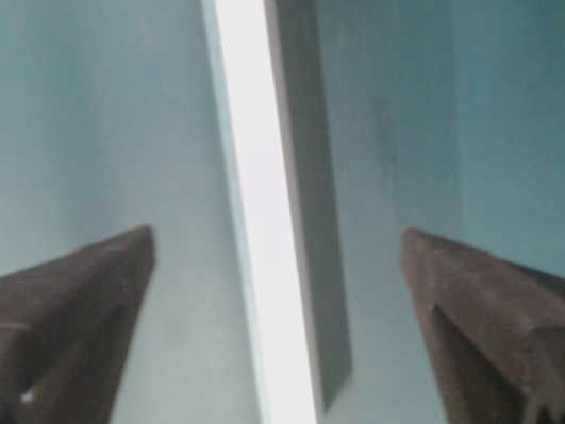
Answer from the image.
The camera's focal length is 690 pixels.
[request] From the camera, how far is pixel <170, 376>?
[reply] around 31.3 centimetres
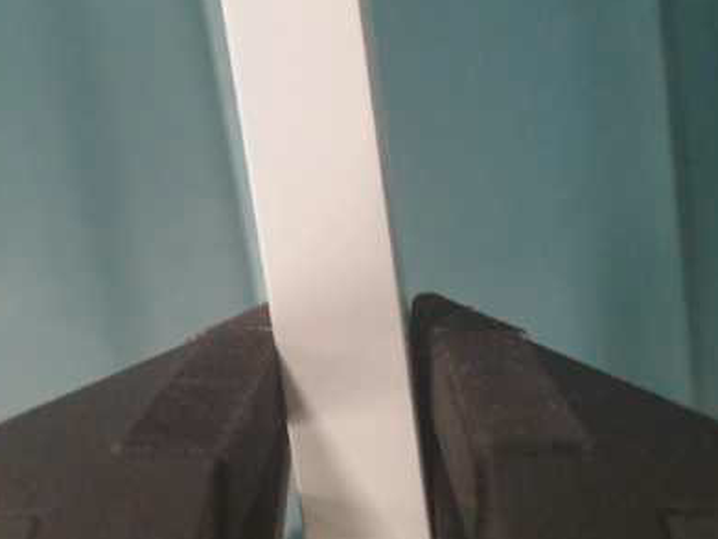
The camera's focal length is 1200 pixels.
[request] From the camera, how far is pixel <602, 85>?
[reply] around 51.6 centimetres
